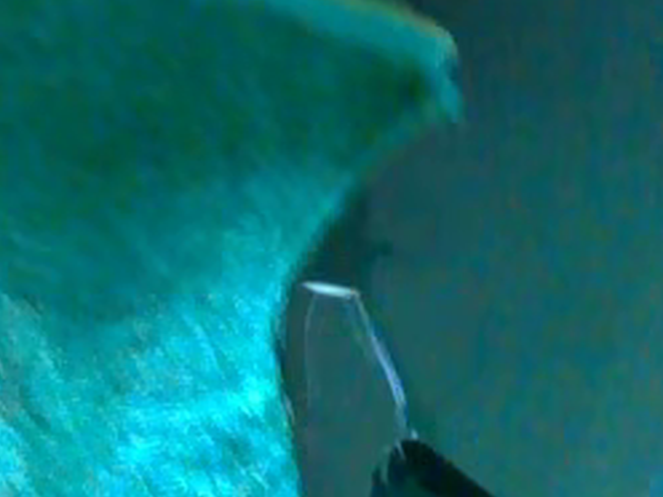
| camera depth of point (501, 89) | 129 millimetres |
| distance between point (624, 265) and point (549, 343) | 16 millimetres |
| closer one (point (648, 482), point (391, 236)) | point (391, 236) |
